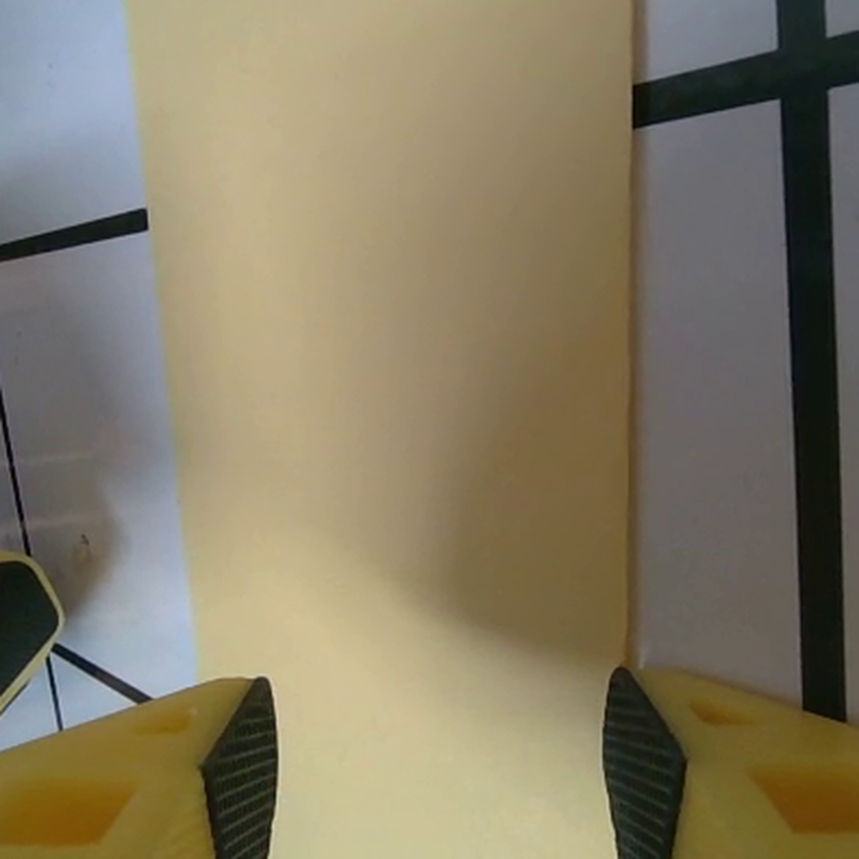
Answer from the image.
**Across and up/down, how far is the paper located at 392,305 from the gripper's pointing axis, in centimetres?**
left by 1 centimetre; up by 3 centimetres

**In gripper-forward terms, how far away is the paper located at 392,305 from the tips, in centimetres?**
4 centimetres

